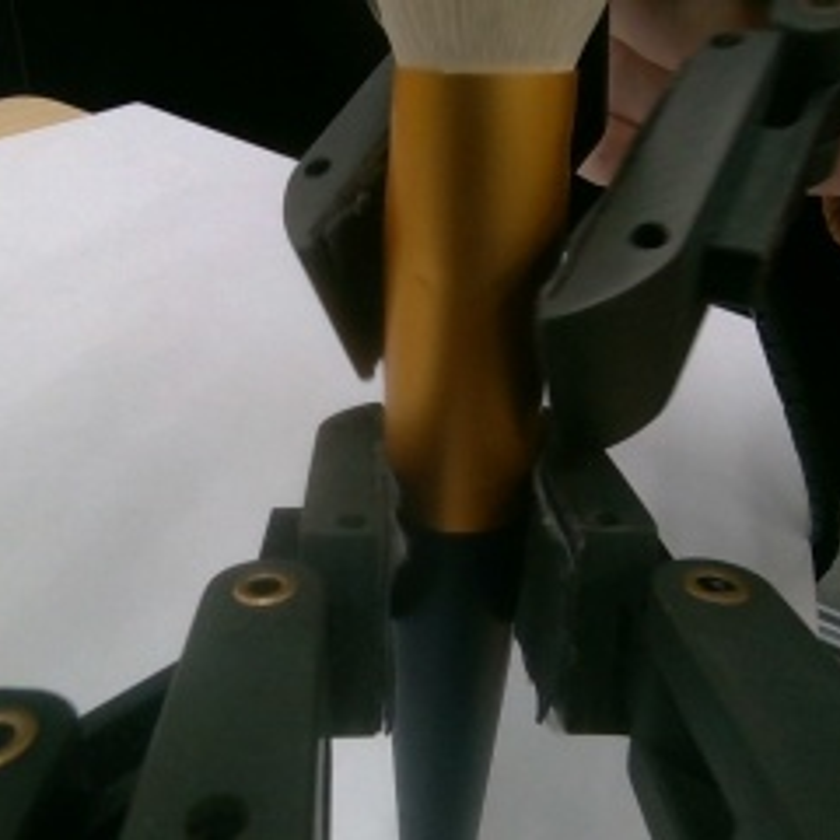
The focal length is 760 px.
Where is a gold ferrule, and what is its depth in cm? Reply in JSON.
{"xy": [481, 124], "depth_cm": 6.8}
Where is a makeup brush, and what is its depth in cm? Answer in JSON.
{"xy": [484, 50], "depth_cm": 6.6}
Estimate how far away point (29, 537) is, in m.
0.23
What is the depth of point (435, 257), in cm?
7.4
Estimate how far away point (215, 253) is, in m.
0.41
